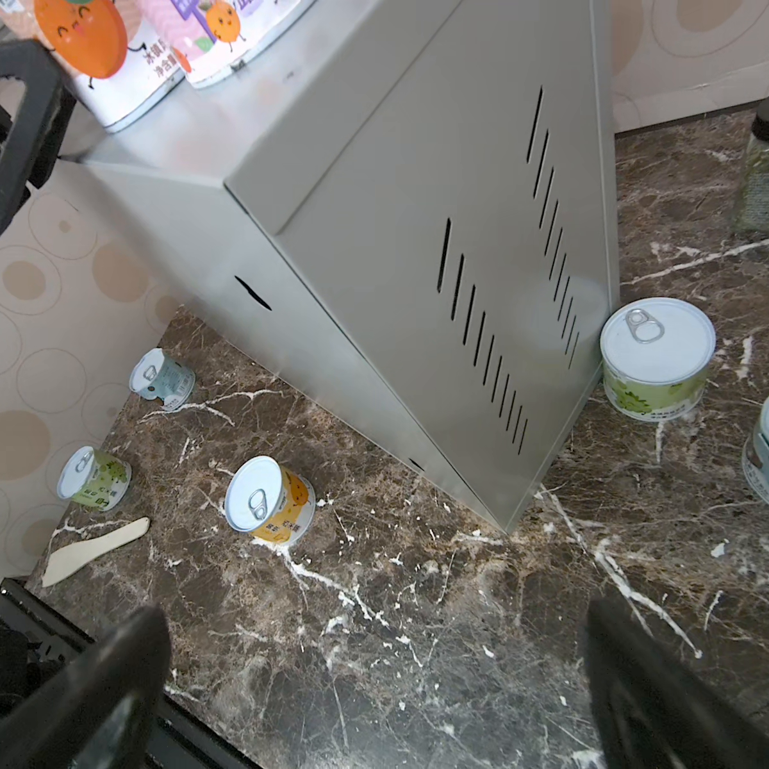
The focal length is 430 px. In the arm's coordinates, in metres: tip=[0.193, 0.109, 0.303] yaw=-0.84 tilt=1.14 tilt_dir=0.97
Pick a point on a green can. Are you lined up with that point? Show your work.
Green can: pixel (659, 338)
Spot straight below the gripper: (560, 677)
Error right in the image ≈ 0.131 m
Error up in the image ≈ 0.202 m
Image right, in the arm's axes = (cos(yaw), sin(yaw)) = (cos(-0.84), sin(-0.84)) = (0.667, -0.745)
Image up, in the arm's axes = (-sin(yaw), cos(yaw)) = (0.745, 0.667)
Move = error right × image right + error up × image up = 0.131 × (0.667, -0.745) + 0.202 × (0.745, 0.667) = (0.238, 0.037) m
Goal = tip + move = (0.193, 0.109) + (0.238, 0.037) = (0.431, 0.146) m
Length of the move = √(0.238² + 0.037²) = 0.241 m
Lined up (within 0.02 m)? 0.241 ≥ 0.02, so no
